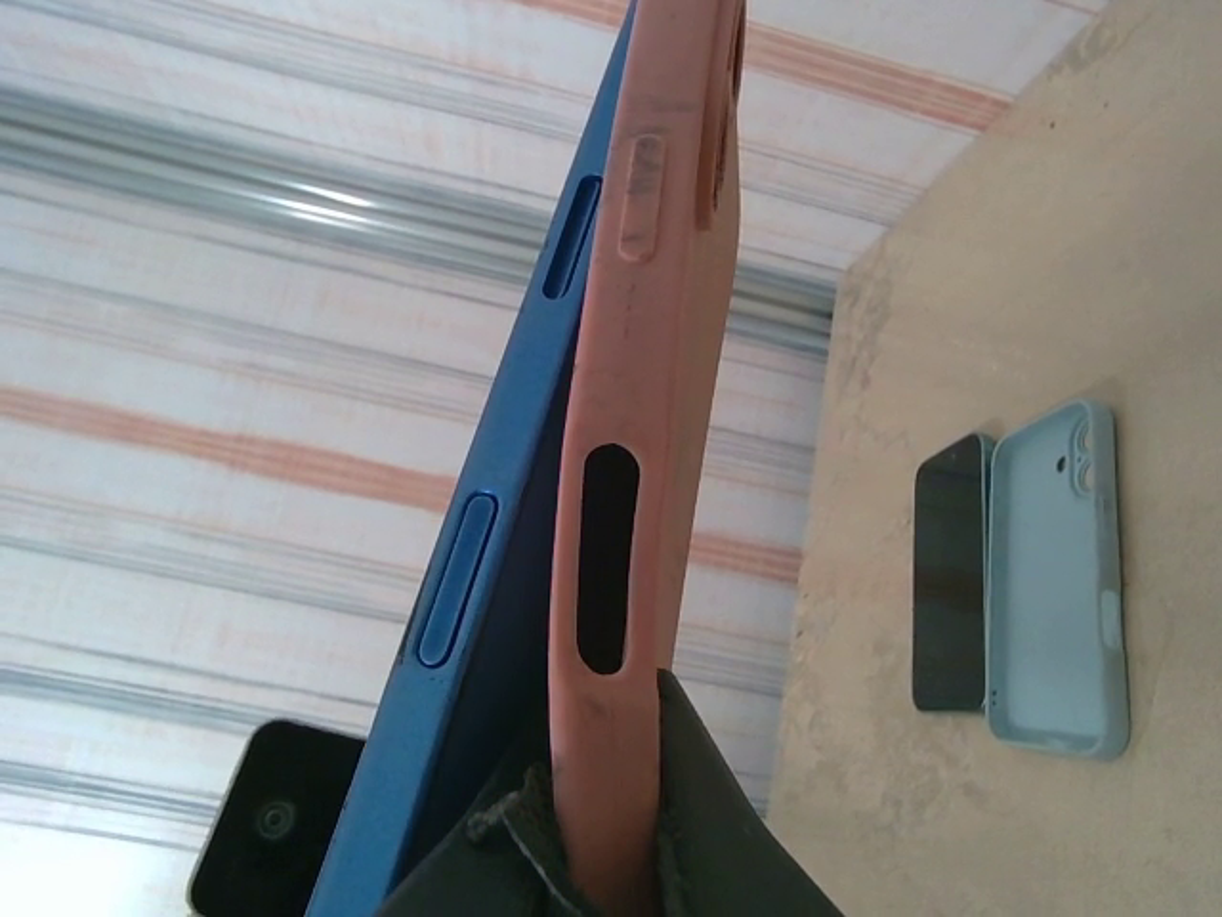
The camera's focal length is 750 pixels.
Question: How much does the light blue case located at [1054, 625] measure along its longest side? [m] Reply in plain English.
Answer: About 0.152 m.

Question: Using depth, how far is the salmon phone case located at [659, 285] from the blue phone located at [468, 673]? [m] Reply in plain English.
Answer: Just about 0.046 m.

Question: Which is at less depth: the light blue case located at [1054, 625] or the blue phone? Reply in plain English.
Answer: Going with the blue phone.

